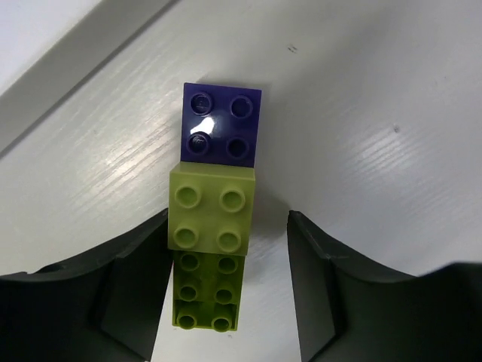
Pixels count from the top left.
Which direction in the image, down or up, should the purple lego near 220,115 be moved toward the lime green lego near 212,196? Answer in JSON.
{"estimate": "down"}

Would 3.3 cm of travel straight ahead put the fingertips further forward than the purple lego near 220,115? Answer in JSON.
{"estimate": true}

